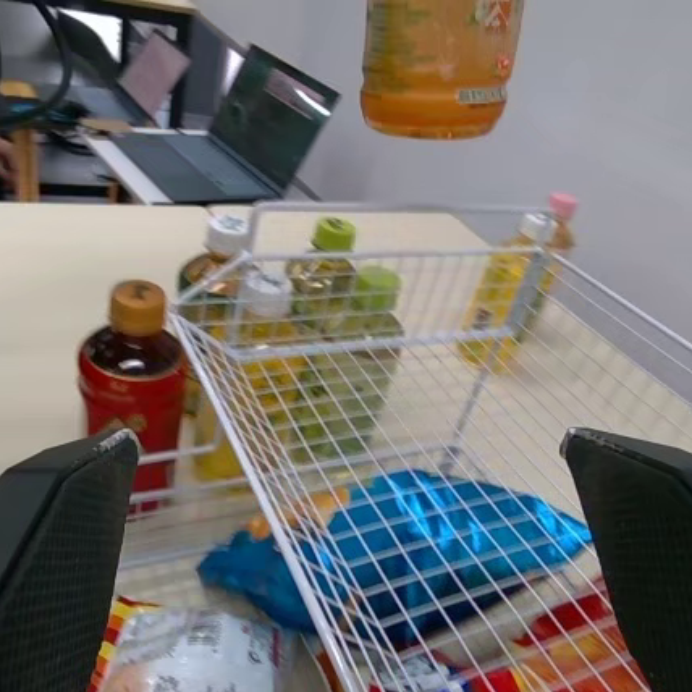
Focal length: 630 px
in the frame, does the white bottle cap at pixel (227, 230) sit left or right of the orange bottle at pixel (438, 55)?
Left.
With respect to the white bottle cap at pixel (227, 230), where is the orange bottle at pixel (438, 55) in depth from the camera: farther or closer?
Closer.
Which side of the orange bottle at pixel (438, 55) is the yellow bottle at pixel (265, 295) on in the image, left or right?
Left.
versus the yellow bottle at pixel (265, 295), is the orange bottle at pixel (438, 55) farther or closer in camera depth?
Closer.
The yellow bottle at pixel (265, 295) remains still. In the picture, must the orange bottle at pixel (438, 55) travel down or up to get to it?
Down.
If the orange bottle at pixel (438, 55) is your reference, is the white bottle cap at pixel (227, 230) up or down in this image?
Down.
